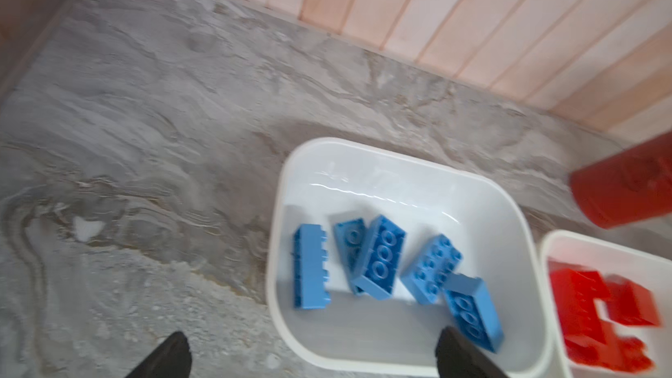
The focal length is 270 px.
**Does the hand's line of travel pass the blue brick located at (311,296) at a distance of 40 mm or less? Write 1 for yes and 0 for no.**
0

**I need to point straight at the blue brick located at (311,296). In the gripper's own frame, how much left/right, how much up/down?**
left 2 mm / down 79 mm

